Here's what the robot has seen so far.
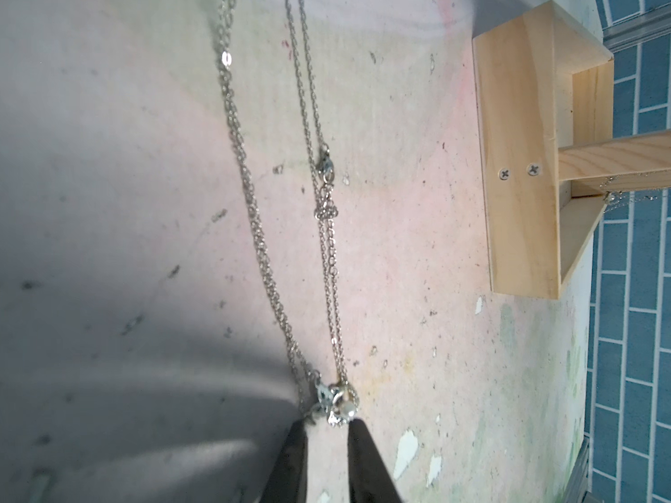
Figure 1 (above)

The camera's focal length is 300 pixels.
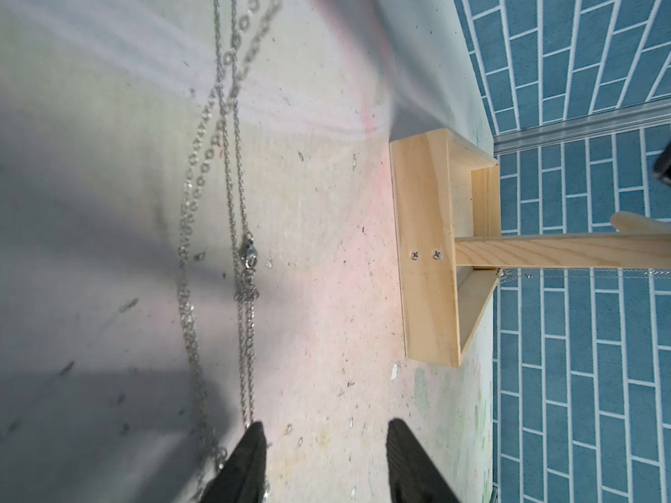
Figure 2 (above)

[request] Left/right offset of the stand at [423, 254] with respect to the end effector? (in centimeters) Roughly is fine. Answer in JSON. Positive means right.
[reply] {"right_cm": 7}
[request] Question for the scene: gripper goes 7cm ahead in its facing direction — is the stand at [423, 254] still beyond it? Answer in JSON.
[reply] {"value": true}
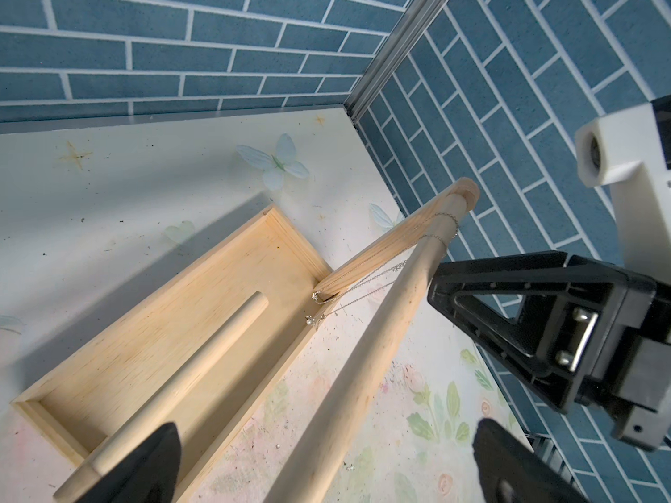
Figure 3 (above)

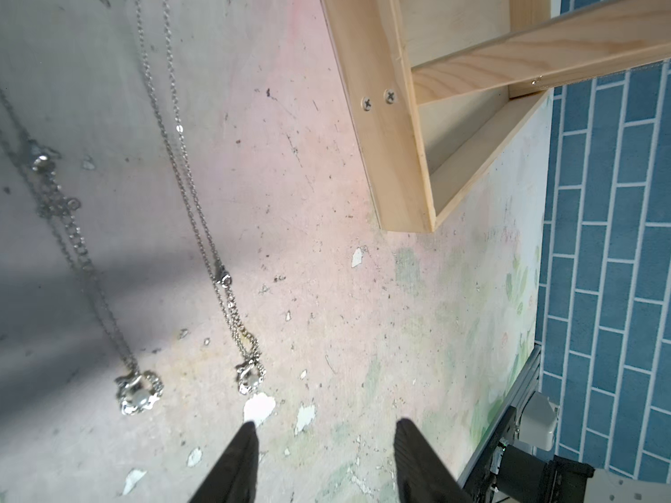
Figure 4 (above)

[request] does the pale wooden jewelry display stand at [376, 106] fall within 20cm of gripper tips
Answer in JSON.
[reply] {"value": true}
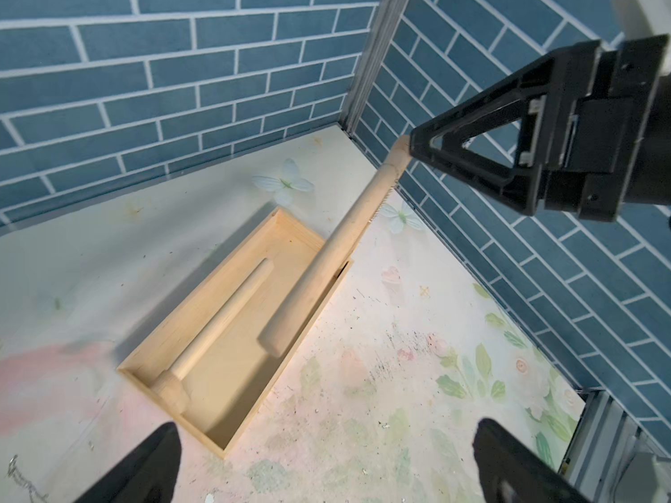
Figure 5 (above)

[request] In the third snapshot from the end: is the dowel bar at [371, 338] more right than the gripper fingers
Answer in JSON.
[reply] {"value": true}
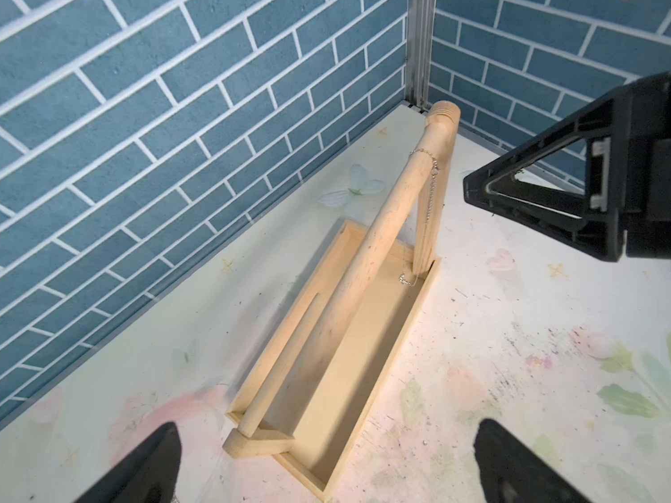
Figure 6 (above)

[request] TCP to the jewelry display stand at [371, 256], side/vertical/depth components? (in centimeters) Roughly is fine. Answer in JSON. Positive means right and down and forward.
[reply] {"right_cm": 3, "down_cm": 0, "forward_cm": 10}
